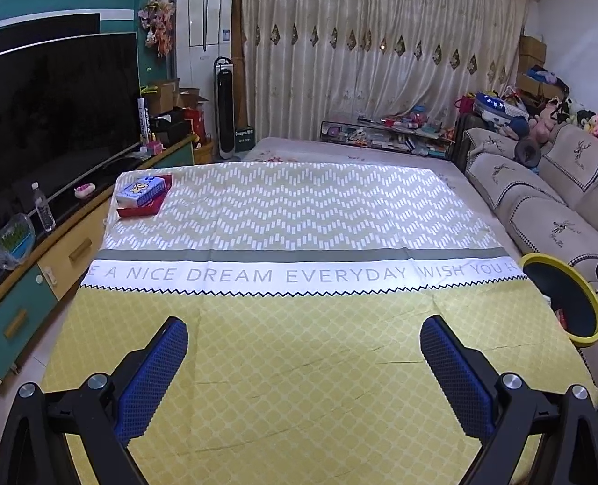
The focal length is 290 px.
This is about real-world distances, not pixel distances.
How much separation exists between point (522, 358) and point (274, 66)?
9.764 ft

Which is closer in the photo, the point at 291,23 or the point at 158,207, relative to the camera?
the point at 158,207

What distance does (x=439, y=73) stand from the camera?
2249 millimetres

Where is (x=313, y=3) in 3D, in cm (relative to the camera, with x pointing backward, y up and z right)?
(-204.2, 229.2, 13.6)

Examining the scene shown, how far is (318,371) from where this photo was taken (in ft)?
0.725

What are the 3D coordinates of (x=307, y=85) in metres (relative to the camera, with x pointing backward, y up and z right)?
(-2.577, 1.574, 0.088)

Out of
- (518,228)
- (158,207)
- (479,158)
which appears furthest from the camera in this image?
(479,158)

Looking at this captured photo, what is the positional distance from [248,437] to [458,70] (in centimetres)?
318.4

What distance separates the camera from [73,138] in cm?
117.2

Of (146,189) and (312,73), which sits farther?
(312,73)

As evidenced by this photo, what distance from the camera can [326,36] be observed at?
2.250m

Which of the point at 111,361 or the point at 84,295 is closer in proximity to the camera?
the point at 111,361

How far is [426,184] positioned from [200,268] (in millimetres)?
425

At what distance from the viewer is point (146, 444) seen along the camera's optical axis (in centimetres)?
15.1

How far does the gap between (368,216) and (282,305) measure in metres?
0.211

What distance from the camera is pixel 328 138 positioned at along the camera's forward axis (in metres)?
2.544

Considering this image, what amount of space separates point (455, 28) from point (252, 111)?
7.588ft

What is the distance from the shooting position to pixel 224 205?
43.0 cm

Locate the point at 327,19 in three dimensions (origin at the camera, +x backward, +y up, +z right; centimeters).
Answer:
(-214.2, 215.0, 27.2)

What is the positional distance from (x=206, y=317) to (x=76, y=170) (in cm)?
161.5

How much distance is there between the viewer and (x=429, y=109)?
8.246 feet

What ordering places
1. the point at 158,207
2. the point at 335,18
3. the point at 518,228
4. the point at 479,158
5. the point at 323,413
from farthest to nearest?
1. the point at 335,18
2. the point at 479,158
3. the point at 518,228
4. the point at 158,207
5. the point at 323,413

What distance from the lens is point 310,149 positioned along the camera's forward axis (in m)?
2.341
